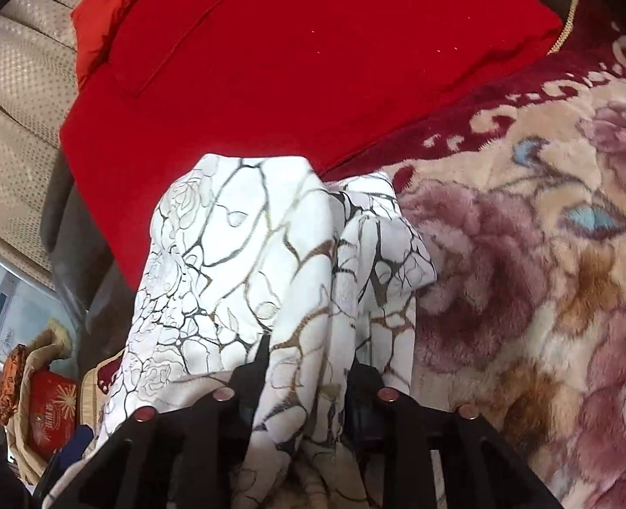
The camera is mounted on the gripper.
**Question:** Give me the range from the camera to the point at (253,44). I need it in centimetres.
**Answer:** 28.5 centimetres.

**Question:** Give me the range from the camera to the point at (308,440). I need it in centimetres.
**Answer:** 7.4 centimetres.

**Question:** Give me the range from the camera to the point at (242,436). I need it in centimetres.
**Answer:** 6.4 centimetres.

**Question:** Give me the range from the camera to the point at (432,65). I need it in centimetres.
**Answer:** 23.5 centimetres.

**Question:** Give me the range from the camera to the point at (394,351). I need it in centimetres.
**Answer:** 11.1 centimetres.

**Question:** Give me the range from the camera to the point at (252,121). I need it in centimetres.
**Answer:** 32.4 centimetres.

